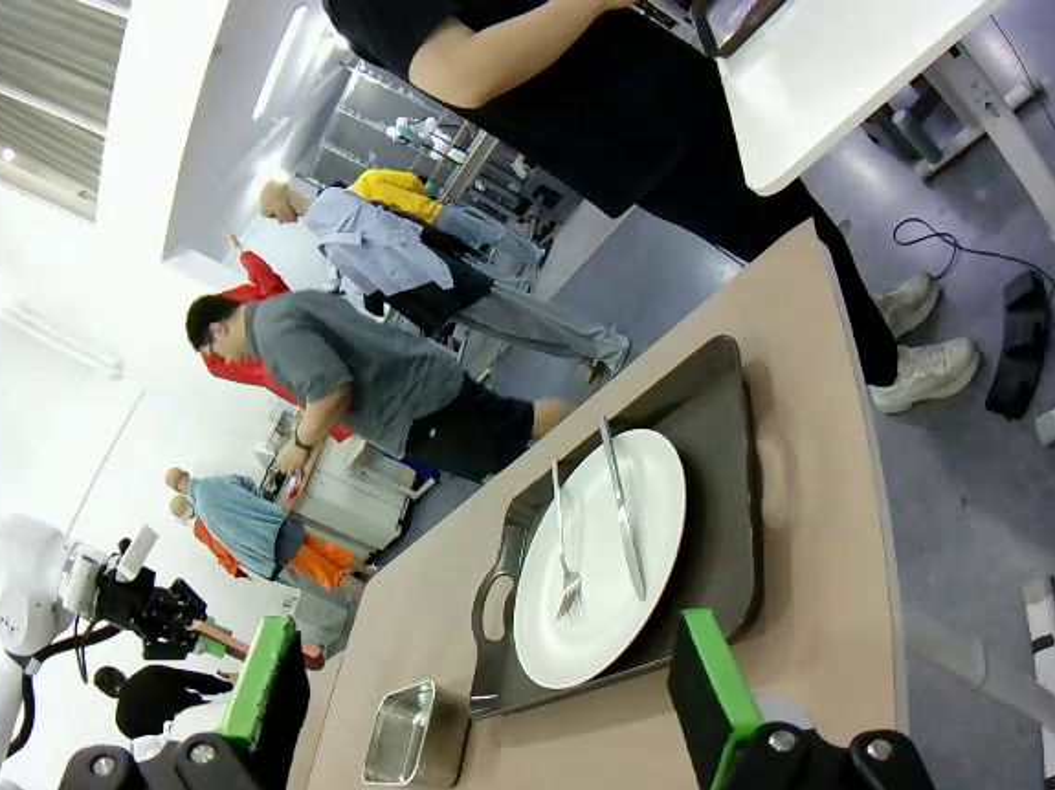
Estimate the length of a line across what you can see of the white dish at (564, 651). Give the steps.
Real span ≈ 25.2 cm
Edge pixels: (538, 682), (662, 436)
Apparent span = sqrt((662 - 538)^2 + (682 - 436)^2) = 275 px
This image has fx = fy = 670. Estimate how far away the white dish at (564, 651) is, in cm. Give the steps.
Depth = focal length * real span / apparent span = 670 * 25.2 / 275 = 61.4 cm
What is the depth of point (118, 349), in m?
4.804
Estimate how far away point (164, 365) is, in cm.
492.9
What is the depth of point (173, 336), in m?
4.646
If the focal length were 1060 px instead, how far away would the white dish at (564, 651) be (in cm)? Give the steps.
Depth = focal length * real span / apparent span = 1060 * 25.2 / 275 = 97.1 cm
